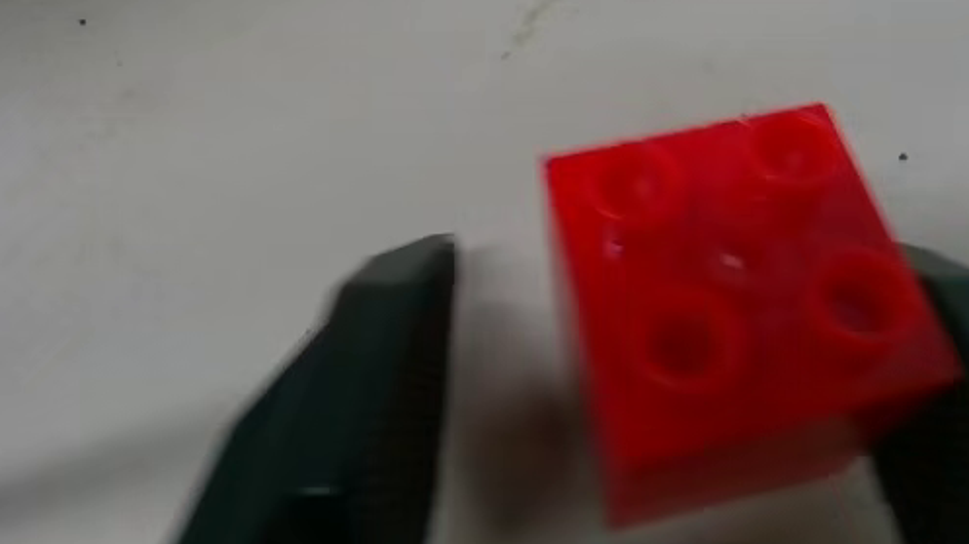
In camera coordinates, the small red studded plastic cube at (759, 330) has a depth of 6.9 centimeters.
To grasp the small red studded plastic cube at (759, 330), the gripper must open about 3.1 centimeters.
